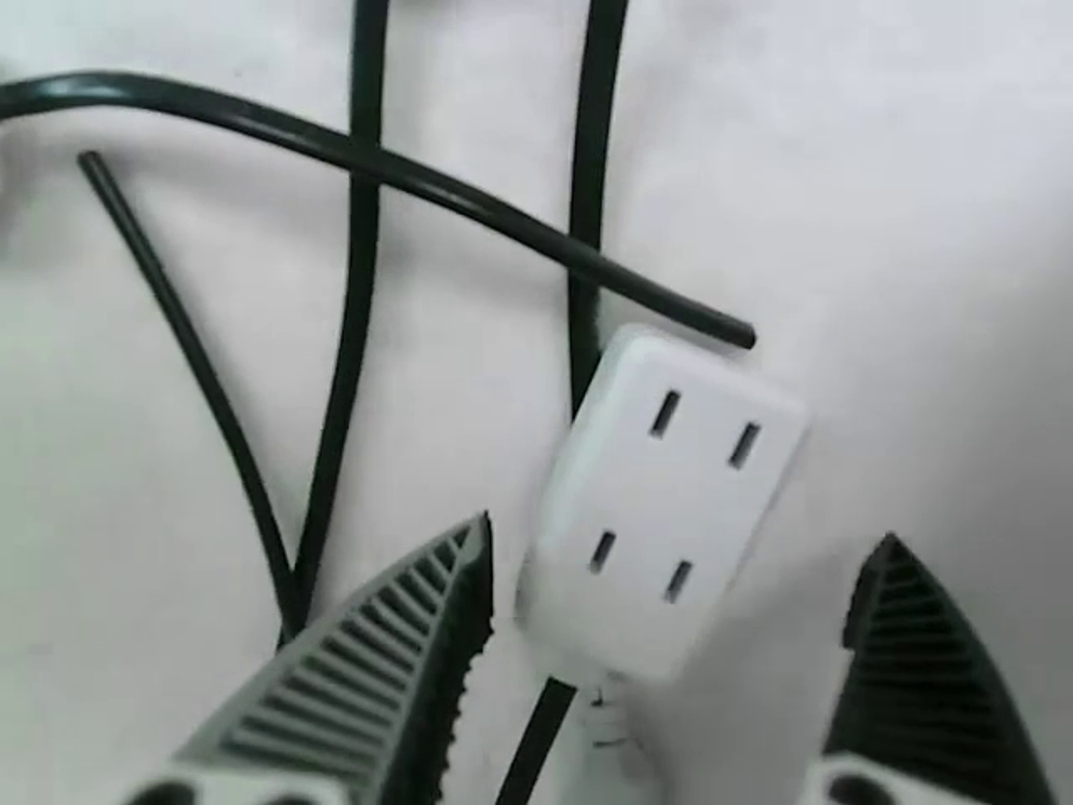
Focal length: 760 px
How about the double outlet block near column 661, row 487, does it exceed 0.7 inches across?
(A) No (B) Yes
(B) Yes
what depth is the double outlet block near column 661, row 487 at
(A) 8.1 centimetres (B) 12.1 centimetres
(B) 12.1 centimetres
